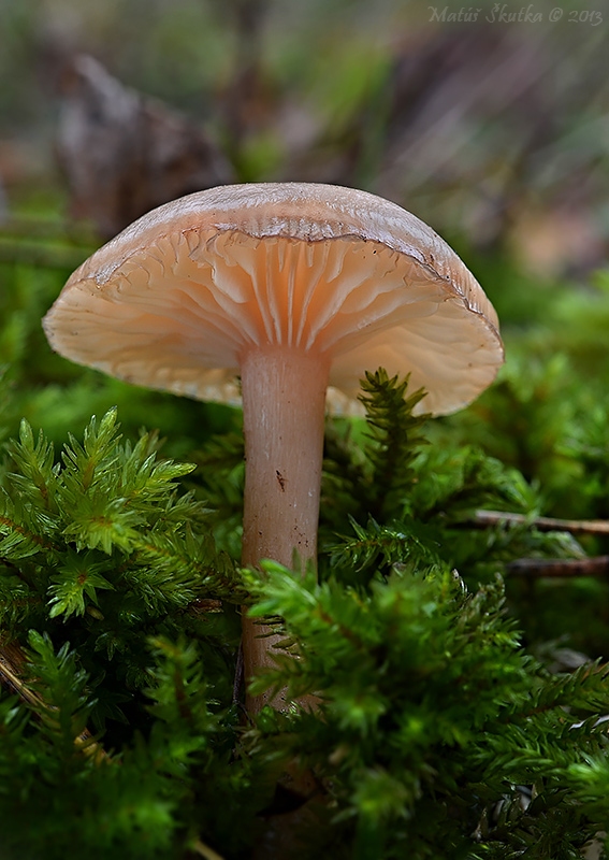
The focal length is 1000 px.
Query: Is the mushroom at (280, 329) more distant from the camera than 17 cm?
Result: No.
Query: Estimate, in the real 3D scene, the distance from the mushroom at (280, 329) to the mushroom stem at (279, 475). Report lengths in centimeters.
Result: 1.4 cm.
Query: How far does the camera sit from the mushroom stem? Report lengths in centimeters.
Result: 9.9 cm.
Query: Need depth of the point at (397, 475) from the camera. Report lengths in centimeters.
Result: 10.5 cm.
